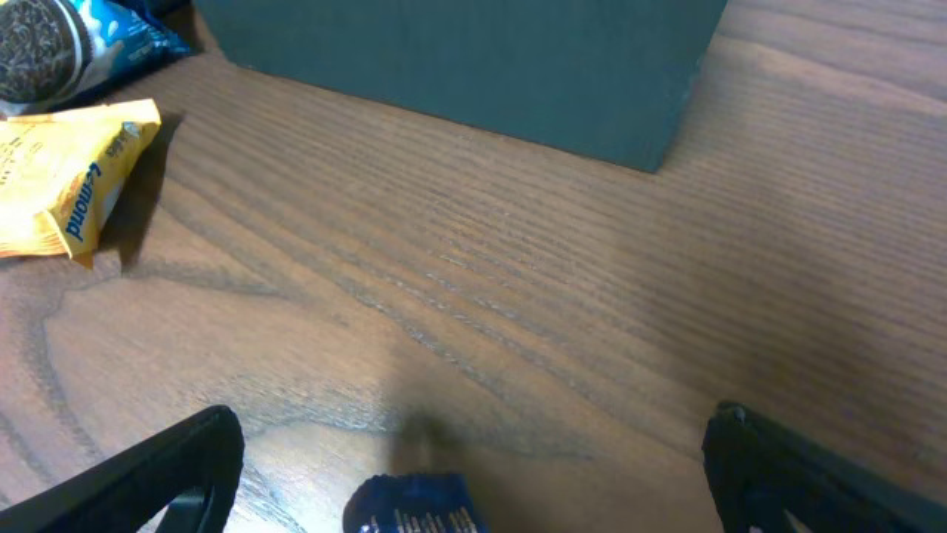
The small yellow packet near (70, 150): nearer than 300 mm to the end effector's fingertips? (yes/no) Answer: Yes
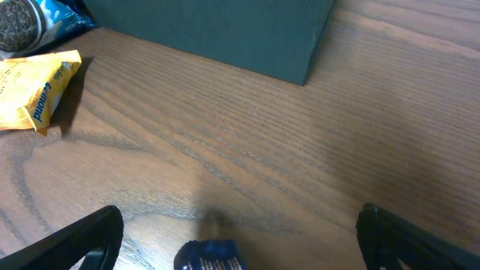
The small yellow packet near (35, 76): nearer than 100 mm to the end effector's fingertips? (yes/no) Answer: No
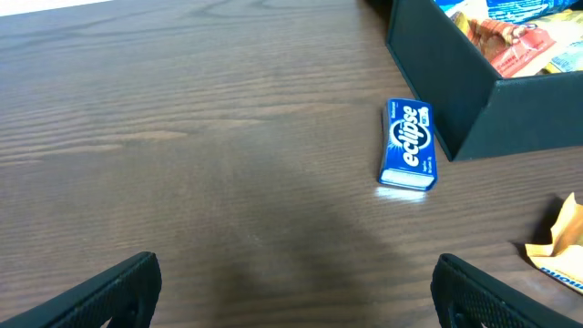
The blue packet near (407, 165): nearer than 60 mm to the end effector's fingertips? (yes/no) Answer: No
